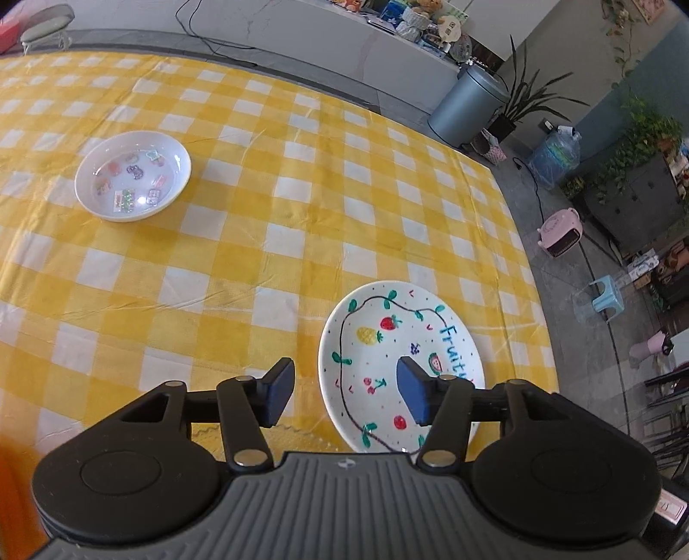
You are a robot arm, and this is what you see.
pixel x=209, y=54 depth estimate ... 102.3cm
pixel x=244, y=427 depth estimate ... 7.0cm
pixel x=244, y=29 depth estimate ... 107.7cm
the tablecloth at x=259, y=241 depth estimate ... 23.6cm
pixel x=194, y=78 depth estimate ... 29.6cm
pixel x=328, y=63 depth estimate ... 128.5cm
